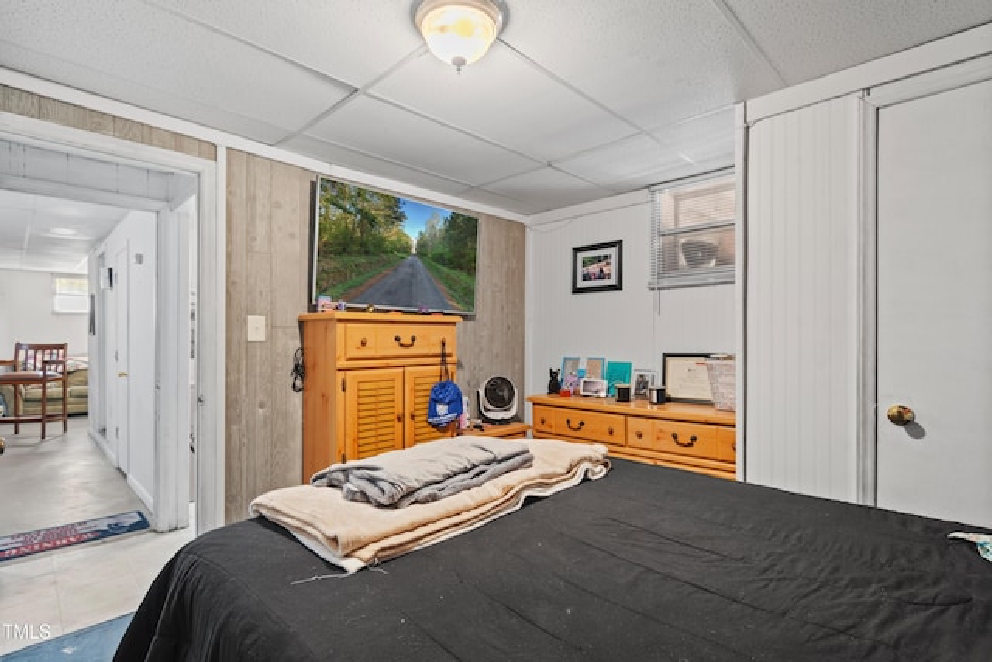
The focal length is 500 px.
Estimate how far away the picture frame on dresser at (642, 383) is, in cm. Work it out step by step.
Opposite edges: (644, 368), (644, 398)
Physical span ≈ 22.3 cm
Span in pixels = 398 - 368 = 30 px
Depth = focal length · physical span / span in pixels = 500 · 22.3 / 30 = 371.7 cm
